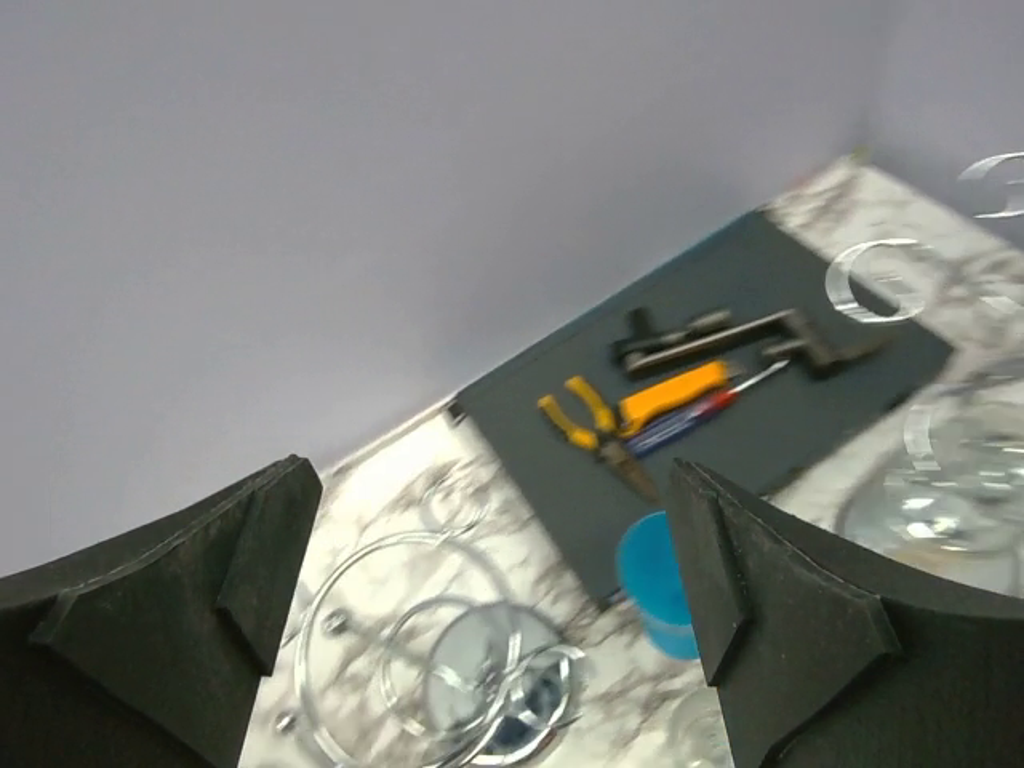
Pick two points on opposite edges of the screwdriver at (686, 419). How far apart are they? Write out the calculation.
Physical span ~ 18.9 cm
Endpoints: (630, 449), (787, 366)
Apparent span = sqrt((787 - 630)**2 + (449 - 366)**2) = 178 px
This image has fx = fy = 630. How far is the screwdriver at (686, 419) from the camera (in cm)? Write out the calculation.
Depth = focal length * physical span / apparent span = 630 * 18.9 / 178 = 66.9 cm
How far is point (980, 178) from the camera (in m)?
0.745
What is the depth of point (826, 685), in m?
0.072
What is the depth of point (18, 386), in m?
0.512
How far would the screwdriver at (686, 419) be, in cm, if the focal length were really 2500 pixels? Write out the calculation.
Depth = focal length * physical span / apparent span = 2500 * 18.9 / 178 = 265.4 cm
